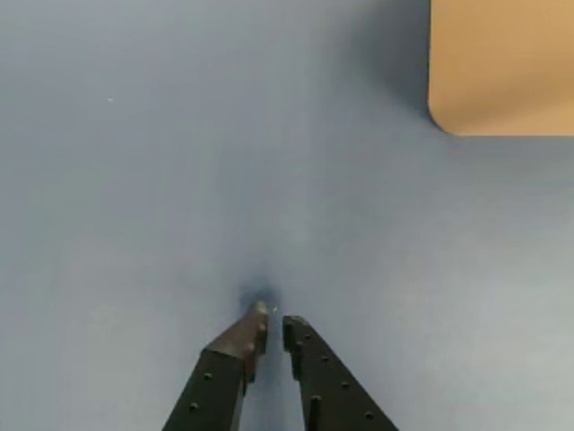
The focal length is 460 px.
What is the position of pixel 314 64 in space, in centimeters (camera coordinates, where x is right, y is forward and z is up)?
(0.9, 15.7, 5.1)

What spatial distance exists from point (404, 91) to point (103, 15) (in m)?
0.105

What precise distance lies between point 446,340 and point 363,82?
9.3cm

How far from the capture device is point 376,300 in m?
0.160

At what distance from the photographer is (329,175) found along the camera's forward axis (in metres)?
0.158

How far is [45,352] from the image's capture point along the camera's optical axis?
5.96 inches

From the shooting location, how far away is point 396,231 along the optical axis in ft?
0.524

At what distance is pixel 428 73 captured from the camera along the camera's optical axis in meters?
0.160

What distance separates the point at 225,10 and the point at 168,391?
132mm

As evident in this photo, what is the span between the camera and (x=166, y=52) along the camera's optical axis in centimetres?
15.3

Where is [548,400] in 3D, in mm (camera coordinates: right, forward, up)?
(89, 164, -64)

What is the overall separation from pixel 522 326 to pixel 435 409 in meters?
0.041

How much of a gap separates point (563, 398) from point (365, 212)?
0.094 meters

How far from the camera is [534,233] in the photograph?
163 mm

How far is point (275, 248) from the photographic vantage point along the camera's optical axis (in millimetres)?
157

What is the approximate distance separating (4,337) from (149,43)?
4.42 inches

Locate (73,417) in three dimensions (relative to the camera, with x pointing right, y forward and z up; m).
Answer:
(-0.074, 0.153, -0.070)

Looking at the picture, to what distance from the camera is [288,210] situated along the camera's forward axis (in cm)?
15.7
